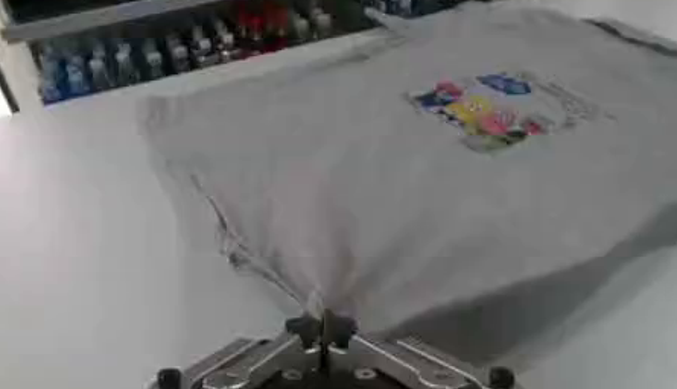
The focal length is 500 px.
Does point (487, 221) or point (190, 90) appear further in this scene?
point (190, 90)

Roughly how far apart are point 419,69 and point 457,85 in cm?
6.0

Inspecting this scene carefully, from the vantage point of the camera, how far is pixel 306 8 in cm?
157.4

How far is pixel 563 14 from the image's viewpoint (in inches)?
27.19

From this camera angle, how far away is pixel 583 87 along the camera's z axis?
20.75 inches

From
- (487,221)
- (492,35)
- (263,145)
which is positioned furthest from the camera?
(492,35)

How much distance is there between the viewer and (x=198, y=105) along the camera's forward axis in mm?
560

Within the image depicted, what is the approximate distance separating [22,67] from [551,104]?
136.8 centimetres

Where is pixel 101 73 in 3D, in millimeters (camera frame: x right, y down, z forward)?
(-637, -324, 1290)

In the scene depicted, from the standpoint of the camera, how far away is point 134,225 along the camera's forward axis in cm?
41.0

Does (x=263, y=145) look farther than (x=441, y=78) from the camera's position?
No

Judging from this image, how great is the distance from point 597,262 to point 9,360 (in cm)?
38.4

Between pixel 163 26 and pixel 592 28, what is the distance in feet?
4.07

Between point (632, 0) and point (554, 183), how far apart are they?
0.51 m

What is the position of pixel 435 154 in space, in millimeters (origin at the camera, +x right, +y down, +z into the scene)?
(81, -34, 437)

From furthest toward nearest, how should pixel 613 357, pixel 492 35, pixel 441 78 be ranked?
pixel 492 35 → pixel 441 78 → pixel 613 357

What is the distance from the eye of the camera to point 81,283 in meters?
0.36

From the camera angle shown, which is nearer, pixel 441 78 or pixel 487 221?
pixel 487 221

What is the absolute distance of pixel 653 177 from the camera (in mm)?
396

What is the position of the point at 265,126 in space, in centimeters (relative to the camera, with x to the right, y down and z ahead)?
(-7.6, -6.9, 50.8)

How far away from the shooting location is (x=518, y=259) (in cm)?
33.4

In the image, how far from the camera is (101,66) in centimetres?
128.6

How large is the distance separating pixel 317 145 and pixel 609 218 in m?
0.24
